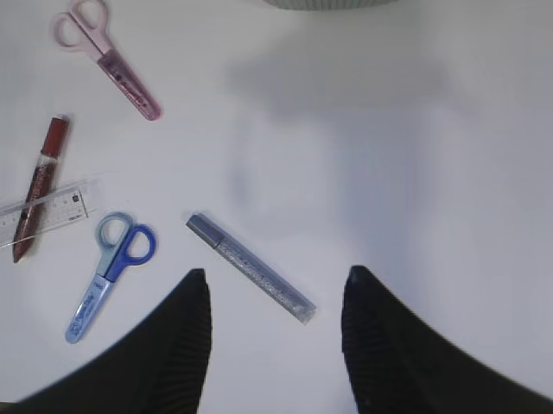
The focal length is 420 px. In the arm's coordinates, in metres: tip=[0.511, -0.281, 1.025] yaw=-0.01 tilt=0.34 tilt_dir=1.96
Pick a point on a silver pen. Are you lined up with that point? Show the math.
Silver pen: pixel (240, 258)
Where the gripper would land: (306, 189)
Offset right in the image ≈ -0.053 m
Offset up in the image ≈ -0.057 m
Image right, in the arm's axes = (cos(yaw), sin(yaw)) = (cos(-0.01), sin(-0.01)) = (1.000, -0.010)
Image up, in the arm's axes = (-sin(yaw), cos(yaw)) = (0.010, 1.000)
Move = offset right * image right + offset up * image up = -0.053 * (1.000, -0.010) + (-0.057) * (0.010, 1.000) = (-0.054, -0.056) m
Goal = tip + move = (0.511, -0.281) + (-0.054, -0.056) = (0.457, -0.337) m
Length of the move = sqrt((-0.054)^2 + (-0.056)^2) = 0.078 m
Lined up (within 0.02 m)? 0.078 >= 0.02, so no
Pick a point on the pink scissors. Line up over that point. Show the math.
Pink scissors: pixel (95, 43)
Where the gripper would land: (306, 189)
Offset right in the image ≈ -0.181 m
Offset up in the image ≈ 0.123 m
Image right, in the arm's axes = (cos(yaw), sin(yaw)) = (cos(-0.01), sin(-0.01)) = (1.000, -0.010)
Image up, in the arm's axes = (-sin(yaw), cos(yaw)) = (0.010, 1.000)
Move = offset right * image right + offset up * image up = -0.181 * (1.000, -0.010) + 0.123 * (0.010, 1.000) = (-0.180, 0.125) m
Goal = tip + move = (0.511, -0.281) + (-0.180, 0.125) = (0.331, -0.156) m
Length of the move = sqrt((-0.180)^2 + 0.125^2) = 0.219 m
Lined up to begin with (within 0.02 m)? 0.219 >= 0.02, so no
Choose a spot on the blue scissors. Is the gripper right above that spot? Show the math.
Blue scissors: pixel (116, 259)
Where the gripper would land: (306, 189)
Offset right in the image ≈ -0.163 m
Offset up in the image ≈ -0.061 m
Image right, in the arm's axes = (cos(yaw), sin(yaw)) = (cos(-0.01), sin(-0.01)) = (1.000, -0.010)
Image up, in the arm's axes = (-sin(yaw), cos(yaw)) = (0.010, 1.000)
Move = offset right * image right + offset up * image up = -0.163 * (1.000, -0.010) + (-0.061) * (0.010, 1.000) = (-0.164, -0.059) m
Goal = tip + move = (0.511, -0.281) + (-0.164, -0.059) = (0.347, -0.340) m
Length of the move = sqrt((-0.164)^2 + (-0.059)^2) = 0.174 m
Lined up (within 0.02 m)? 0.174 >= 0.02, so no
